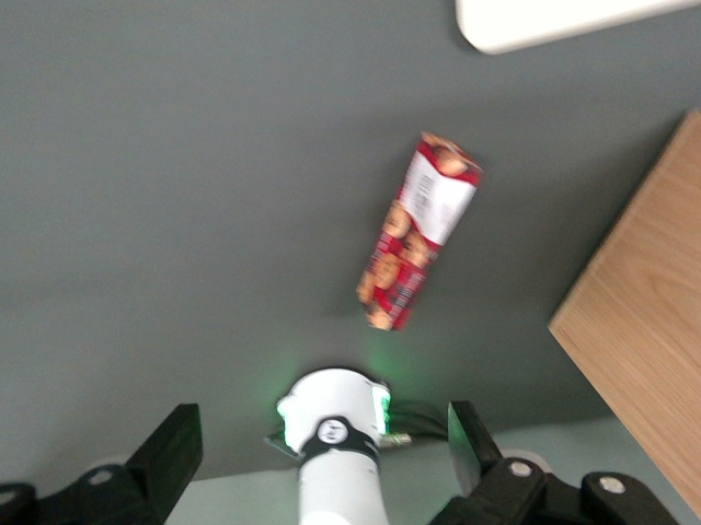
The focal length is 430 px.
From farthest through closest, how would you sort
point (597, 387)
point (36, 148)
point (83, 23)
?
1. point (597, 387)
2. point (36, 148)
3. point (83, 23)

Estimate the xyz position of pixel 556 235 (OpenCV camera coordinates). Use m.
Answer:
(0.288, -0.046, 0.599)

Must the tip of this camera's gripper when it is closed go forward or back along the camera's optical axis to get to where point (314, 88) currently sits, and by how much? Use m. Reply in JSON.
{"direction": "forward", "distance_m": 0.297}

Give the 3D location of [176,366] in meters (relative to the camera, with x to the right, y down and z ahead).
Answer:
(-0.276, 0.155, 0.662)

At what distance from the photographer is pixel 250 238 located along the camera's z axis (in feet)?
1.813

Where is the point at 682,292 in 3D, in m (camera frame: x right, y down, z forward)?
(0.369, 0.027, 0.472)

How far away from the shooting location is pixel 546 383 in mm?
772

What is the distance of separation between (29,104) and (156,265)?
8.62 inches

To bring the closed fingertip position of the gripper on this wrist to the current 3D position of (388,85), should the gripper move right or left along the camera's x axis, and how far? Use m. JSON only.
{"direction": "right", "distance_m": 0.050}

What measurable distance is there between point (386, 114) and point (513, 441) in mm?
695

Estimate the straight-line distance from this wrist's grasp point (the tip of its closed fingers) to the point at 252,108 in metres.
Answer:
0.391

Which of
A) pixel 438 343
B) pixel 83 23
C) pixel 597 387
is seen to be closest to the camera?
pixel 83 23

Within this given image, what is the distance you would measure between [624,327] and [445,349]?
10.24 inches

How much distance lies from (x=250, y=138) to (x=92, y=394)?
1.640 ft

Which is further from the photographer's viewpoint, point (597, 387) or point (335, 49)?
point (597, 387)

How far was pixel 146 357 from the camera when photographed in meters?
0.644

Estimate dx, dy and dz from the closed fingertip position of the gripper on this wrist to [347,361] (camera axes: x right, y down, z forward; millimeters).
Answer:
(3, 100, 528)

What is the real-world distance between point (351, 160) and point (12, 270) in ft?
1.494

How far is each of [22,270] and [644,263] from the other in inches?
31.11

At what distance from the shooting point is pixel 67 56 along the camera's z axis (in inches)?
16.55

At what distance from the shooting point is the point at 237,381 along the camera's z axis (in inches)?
27.21

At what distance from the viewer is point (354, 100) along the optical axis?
0.471m

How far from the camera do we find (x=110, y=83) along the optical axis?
0.438 meters

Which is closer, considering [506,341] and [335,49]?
[335,49]

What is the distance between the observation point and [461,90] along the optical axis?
477mm

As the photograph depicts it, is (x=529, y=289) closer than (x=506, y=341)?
Yes

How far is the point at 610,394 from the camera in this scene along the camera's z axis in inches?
21.05
